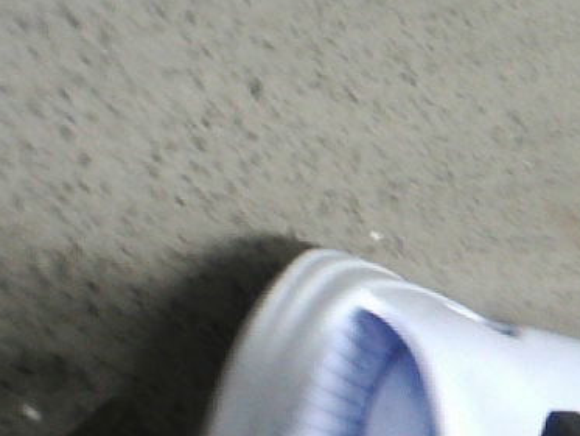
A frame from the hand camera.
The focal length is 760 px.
### Figure out whether the surface at (x=97, y=386) or the surface at (x=185, y=56) is nearer the camera.
surface at (x=97, y=386)

### Figure out whether the surface at (x=174, y=125) or the surface at (x=361, y=49) is nearer the camera.
surface at (x=174, y=125)

### Estimate the camera's range to the surface at (x=142, y=145). Give it in metres. Number only.
0.159

